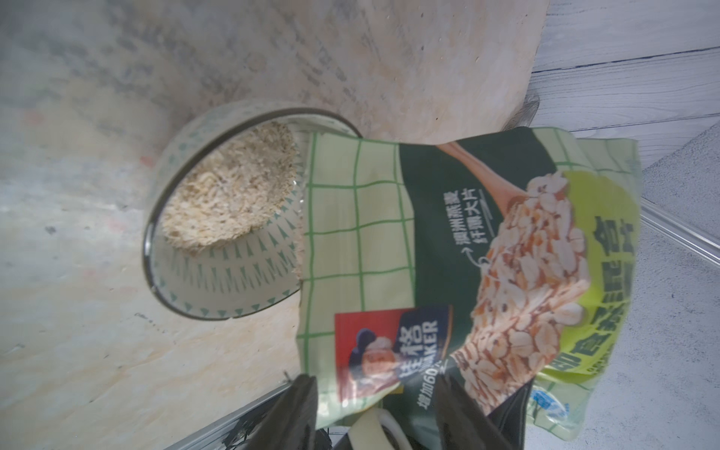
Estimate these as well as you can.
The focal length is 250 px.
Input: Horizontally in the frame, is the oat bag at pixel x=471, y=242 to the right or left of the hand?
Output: Right
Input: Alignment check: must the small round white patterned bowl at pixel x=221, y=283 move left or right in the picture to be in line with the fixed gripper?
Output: Right
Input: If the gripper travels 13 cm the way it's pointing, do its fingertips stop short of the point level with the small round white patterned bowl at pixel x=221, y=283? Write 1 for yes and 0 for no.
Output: 0
